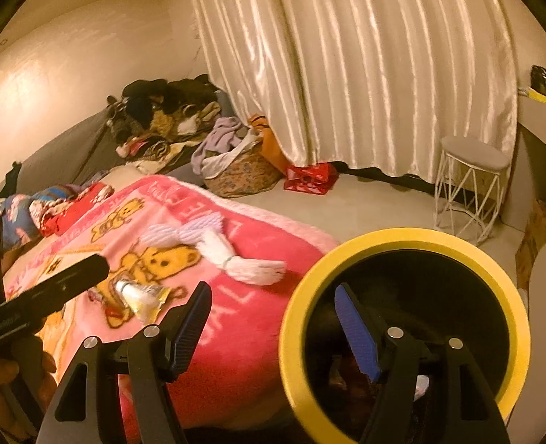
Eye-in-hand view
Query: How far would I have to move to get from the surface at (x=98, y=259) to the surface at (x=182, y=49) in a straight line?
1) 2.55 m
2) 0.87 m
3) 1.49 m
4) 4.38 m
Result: 1)
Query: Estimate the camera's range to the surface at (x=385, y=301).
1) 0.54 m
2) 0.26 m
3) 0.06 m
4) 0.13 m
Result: 2)
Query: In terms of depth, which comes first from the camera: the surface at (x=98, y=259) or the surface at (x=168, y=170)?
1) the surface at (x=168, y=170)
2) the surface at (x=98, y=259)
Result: 2)
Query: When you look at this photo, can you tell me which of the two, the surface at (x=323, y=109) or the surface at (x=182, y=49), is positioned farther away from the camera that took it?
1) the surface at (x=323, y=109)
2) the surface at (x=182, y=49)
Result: 2)
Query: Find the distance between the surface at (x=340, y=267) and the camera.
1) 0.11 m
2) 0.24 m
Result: 2)
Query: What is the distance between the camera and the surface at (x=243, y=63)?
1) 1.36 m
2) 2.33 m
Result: 1)
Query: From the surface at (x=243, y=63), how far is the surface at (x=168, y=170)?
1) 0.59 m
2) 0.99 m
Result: 2)
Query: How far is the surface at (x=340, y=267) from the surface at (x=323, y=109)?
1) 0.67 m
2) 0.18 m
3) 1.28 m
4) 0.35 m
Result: 3)
